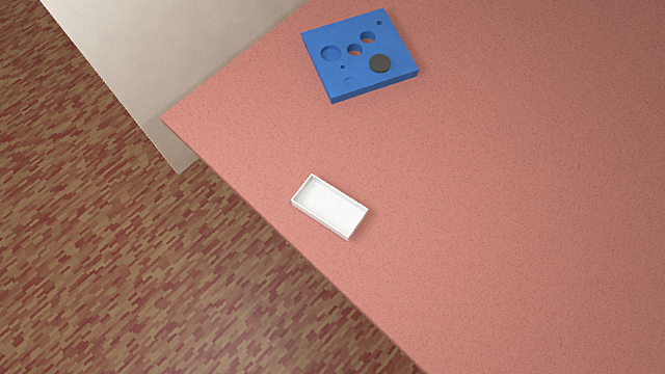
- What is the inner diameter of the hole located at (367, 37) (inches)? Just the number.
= 1.4
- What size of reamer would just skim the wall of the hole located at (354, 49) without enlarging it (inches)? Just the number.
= 1.4
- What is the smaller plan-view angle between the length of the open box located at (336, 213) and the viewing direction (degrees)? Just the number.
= 54
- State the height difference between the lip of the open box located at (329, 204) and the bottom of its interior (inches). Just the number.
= 0.9
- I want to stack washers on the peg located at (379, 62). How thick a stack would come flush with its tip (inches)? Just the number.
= 0.3
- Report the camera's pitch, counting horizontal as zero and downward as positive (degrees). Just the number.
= 67
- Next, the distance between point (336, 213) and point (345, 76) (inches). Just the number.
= 11.9
